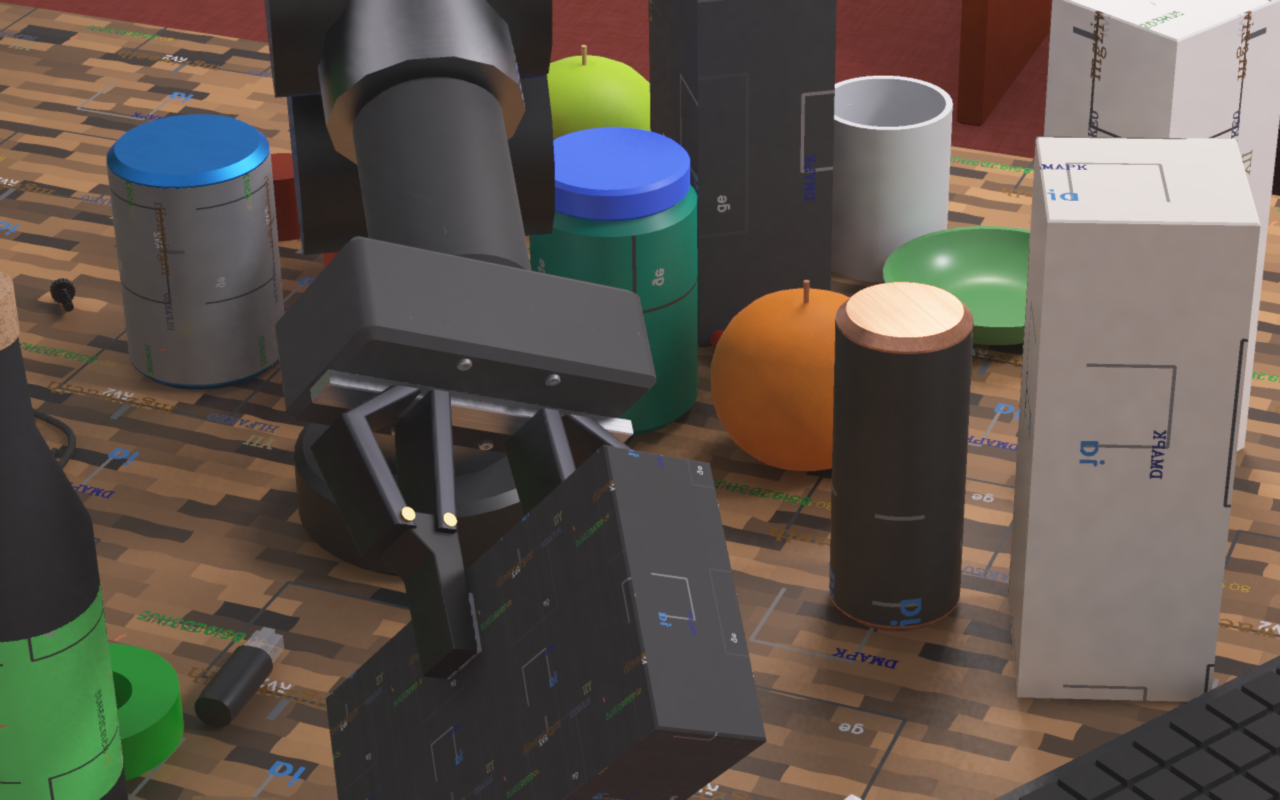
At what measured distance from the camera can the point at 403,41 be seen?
0.97 m

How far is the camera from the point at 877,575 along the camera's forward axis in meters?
1.12

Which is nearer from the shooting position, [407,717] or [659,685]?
[659,685]

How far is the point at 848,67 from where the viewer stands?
3.43 meters

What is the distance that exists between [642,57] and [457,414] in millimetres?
2571

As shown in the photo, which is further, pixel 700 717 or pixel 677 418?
pixel 677 418

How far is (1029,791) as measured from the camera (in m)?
1.02

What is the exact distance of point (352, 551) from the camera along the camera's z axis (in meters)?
1.17

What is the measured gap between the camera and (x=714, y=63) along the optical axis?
4.166 ft

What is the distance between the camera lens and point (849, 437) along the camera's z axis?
109.6cm

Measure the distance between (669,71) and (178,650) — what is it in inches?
15.05

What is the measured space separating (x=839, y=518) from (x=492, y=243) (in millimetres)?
241

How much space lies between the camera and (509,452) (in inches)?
37.36

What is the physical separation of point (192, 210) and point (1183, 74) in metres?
0.44

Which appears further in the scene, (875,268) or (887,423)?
(875,268)

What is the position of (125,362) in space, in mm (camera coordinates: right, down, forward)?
(-243, -18, 1336)

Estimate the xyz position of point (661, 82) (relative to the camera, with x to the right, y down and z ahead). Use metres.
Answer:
(0.010, -0.152, 1.355)

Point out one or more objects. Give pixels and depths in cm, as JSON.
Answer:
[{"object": "can", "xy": [197, 249], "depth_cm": 127.2}]
